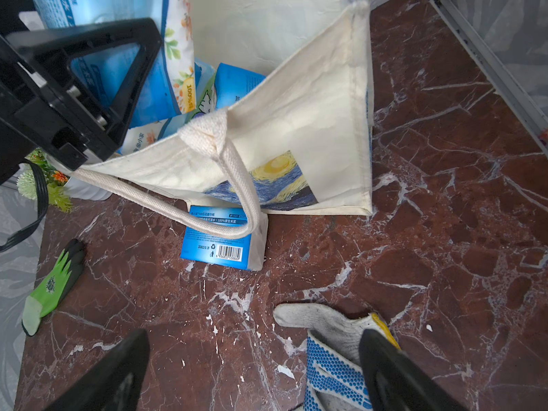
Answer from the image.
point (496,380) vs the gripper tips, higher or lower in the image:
lower
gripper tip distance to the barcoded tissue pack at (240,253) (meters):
0.258
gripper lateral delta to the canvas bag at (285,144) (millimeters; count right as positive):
28
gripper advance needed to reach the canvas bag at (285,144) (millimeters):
141
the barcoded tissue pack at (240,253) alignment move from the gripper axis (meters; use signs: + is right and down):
[-0.020, 0.129]
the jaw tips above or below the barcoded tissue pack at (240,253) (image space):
below
